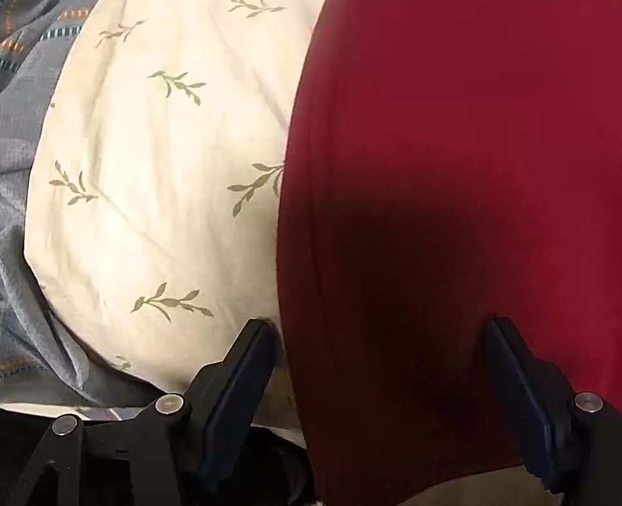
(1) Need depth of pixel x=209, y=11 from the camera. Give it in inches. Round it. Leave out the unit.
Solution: 6
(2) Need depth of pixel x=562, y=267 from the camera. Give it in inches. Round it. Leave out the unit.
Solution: 4
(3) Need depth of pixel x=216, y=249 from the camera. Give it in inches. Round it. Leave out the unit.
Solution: 5
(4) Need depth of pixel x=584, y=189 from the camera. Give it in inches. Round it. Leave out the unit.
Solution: 5
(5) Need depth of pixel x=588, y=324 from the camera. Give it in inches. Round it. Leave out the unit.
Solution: 4
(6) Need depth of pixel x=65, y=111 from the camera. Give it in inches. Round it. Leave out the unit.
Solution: 5
